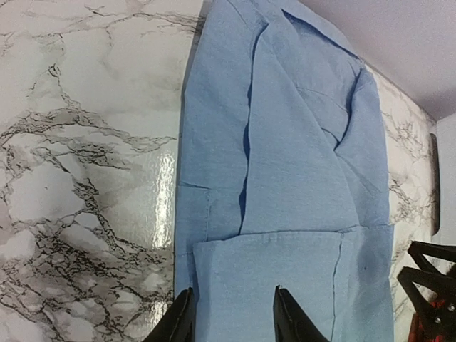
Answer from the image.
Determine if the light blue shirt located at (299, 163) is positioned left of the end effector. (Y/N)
N.
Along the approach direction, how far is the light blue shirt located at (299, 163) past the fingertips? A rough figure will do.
5 in.
